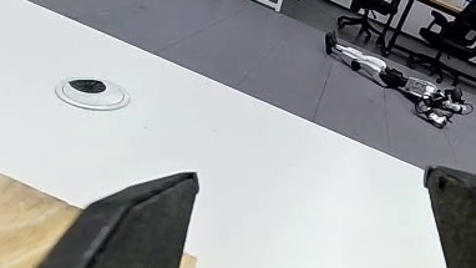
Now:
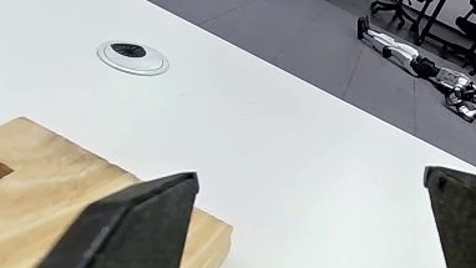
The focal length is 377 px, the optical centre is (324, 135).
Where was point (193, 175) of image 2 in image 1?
on the gripper
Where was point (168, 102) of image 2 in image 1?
[130, 136]
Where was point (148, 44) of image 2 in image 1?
[108, 78]
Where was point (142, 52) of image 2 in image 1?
[102, 87]
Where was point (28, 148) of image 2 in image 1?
out of view
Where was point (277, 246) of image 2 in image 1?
out of view
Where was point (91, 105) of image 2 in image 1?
[49, 145]
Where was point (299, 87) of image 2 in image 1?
[263, 111]
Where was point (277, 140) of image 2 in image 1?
[242, 165]
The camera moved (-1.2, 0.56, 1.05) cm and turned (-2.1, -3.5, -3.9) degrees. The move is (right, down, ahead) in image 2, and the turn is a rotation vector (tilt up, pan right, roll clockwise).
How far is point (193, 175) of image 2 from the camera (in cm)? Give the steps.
Match in image 1: it moves with the camera, so can't triangulate
Depth ≈ 9.7 cm
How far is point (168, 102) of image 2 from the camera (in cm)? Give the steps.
Match in image 1: (130, 136)
Lens distortion: small
Corrected for the turn = (130, 136) rotated by (2.1, 3.5, 3.9) degrees = (159, 110)
Disparity in x = 159 − 168 = -9 px, too small to triangulate
Depth ≈ 30.4 cm
